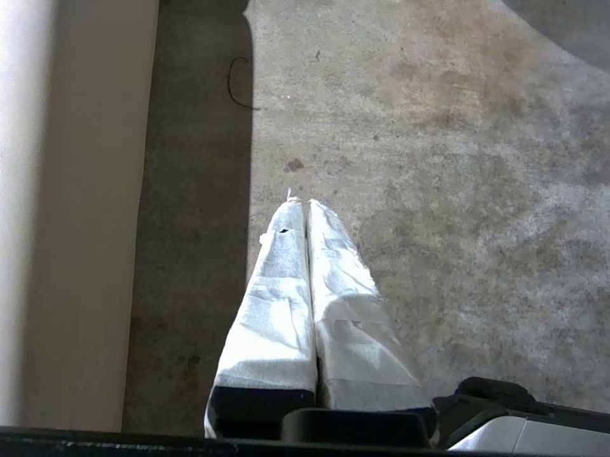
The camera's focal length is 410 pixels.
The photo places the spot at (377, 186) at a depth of 26.4 inches.
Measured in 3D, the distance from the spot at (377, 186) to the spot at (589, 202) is 13.9 inches.
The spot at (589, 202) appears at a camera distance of 28.2 inches.
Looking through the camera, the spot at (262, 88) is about 26.4 inches away.
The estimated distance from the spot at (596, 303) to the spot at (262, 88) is 24.8 inches.
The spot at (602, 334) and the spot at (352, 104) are 21.0 inches apart.
